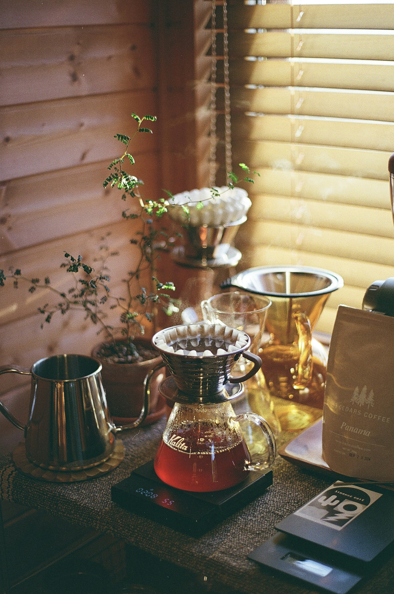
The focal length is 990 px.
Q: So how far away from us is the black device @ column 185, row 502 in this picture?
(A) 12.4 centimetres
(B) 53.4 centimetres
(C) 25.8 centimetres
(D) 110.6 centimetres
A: D
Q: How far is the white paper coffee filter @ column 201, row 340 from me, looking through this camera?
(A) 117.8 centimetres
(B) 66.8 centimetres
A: A
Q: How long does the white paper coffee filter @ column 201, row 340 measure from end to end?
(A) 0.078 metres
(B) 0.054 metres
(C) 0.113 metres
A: C
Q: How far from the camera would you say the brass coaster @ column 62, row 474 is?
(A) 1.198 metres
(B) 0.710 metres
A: A
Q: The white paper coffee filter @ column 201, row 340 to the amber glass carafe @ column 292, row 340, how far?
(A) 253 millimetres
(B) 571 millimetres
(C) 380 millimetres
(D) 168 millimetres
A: D
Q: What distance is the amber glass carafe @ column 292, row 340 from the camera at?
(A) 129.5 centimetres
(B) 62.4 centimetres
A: A
